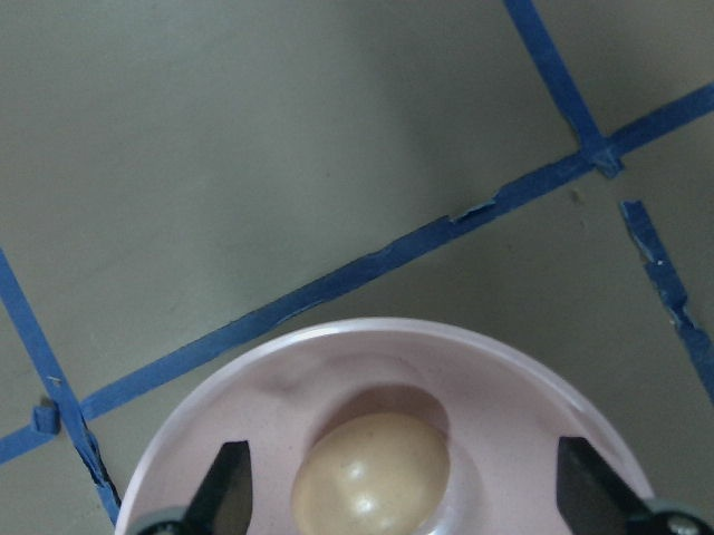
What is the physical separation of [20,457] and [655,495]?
25.8 cm

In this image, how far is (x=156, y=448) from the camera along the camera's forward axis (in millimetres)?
145

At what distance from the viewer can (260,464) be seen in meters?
0.190

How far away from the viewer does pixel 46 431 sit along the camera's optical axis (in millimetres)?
214

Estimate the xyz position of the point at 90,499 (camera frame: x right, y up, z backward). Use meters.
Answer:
(-0.113, -0.097, -0.214)

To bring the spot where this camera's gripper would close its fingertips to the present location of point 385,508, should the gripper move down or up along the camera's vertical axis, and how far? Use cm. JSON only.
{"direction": "down", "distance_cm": 2.2}

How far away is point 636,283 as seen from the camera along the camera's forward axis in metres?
0.199

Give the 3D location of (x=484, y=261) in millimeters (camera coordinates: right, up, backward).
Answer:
(48, 2, -203)

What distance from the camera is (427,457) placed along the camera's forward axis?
17.7cm

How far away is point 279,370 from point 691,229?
164mm

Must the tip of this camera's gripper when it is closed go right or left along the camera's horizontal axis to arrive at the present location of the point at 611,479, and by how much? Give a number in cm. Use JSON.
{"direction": "right", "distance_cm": 4.6}

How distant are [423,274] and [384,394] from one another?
0.159ft

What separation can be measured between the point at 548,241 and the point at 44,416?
218 millimetres

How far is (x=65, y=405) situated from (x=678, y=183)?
0.261 meters

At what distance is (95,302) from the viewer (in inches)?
8.37

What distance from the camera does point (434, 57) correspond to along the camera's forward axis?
0.203 meters

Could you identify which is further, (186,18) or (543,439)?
(186,18)

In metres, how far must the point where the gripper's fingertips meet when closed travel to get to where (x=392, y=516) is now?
0.027

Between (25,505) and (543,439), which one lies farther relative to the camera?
(25,505)

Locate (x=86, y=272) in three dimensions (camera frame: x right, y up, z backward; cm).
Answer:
(-11.4, -0.2, -21.3)

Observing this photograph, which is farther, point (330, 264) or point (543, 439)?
point (330, 264)

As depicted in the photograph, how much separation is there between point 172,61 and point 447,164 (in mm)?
119

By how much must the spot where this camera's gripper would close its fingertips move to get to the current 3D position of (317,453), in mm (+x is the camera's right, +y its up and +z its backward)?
(-27, -7, -21)

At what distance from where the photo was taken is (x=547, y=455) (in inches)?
6.70

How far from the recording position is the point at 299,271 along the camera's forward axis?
0.207 m
